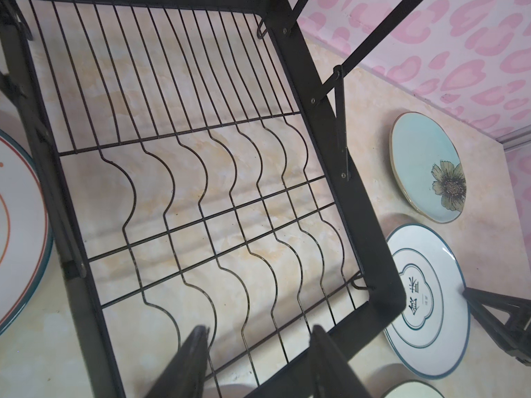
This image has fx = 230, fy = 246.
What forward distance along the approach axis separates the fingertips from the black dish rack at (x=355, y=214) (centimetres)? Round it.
19 cm
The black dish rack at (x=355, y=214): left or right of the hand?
right
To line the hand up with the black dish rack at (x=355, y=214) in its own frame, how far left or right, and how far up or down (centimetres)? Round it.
12 cm right / 5 cm down
